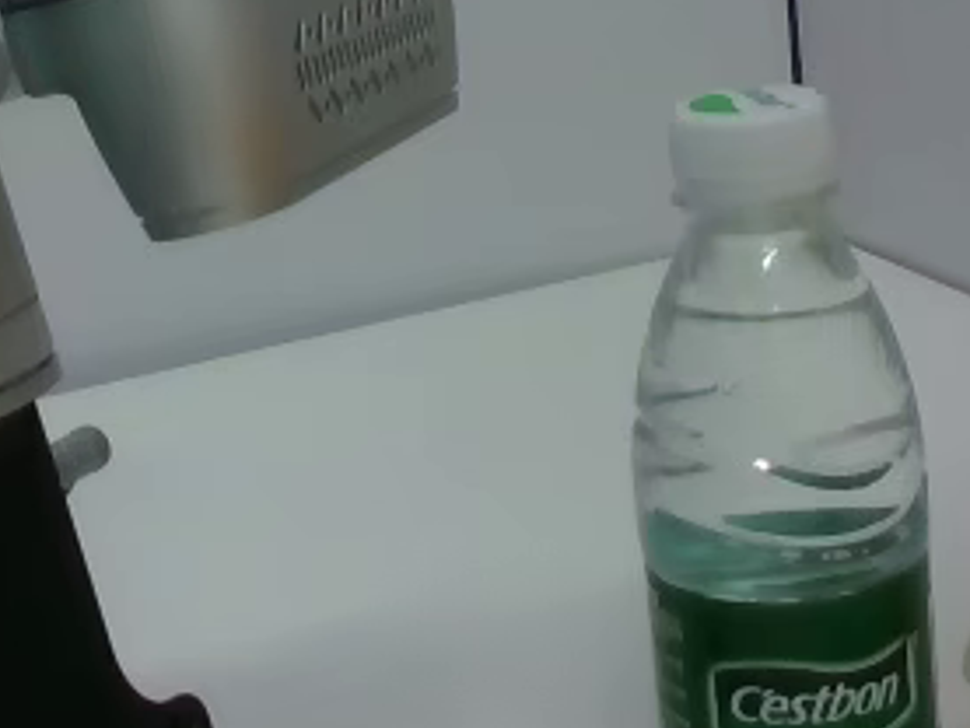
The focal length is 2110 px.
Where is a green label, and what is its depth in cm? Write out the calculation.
Pixel: (803, 705)
Opposite edges: (665, 711), (934, 694)
Apparent size = √((934 − 665)² + (711 − 694)²) = 270 px
True size ≈ 5.5 cm
Depth = focal length × true size ÷ apparent size = 2110 × 5.5 ÷ 270 = 43.0 cm
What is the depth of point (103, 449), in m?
0.80
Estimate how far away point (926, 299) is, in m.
0.85
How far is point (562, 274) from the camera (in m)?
0.94
